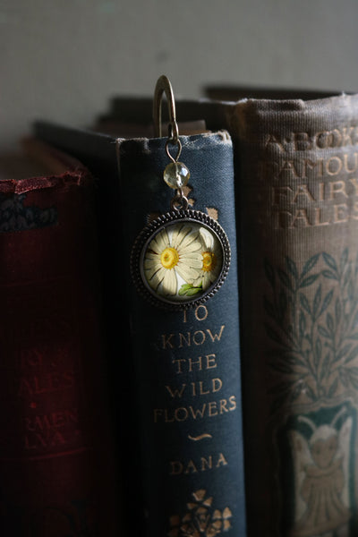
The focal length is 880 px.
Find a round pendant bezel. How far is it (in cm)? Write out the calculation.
Location: (153, 233)
Endpoints: (145, 298), (210, 217)
Span in pixels = √((210 − 145)² + (298 − 217)²) = 104 px
Actual span ≈ 3.0 cm
Distance from the camera = focal length × actual span / span in pixels = 880 × 3.0 / 104 = 25.4 cm
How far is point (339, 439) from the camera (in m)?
0.299
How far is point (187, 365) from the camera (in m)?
0.270
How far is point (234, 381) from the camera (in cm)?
28.0
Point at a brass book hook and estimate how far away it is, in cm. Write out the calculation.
Location: (157, 108)
Endpoints: (161, 76), (171, 142)
Span in pixels = √((171 − 161)² + (142 − 76)²) = 67 px
Actual span ≈ 2.0 cm
Distance from the camera = focal length × actual span / span in pixels = 880 × 2.0 / 67 = 26.3 cm
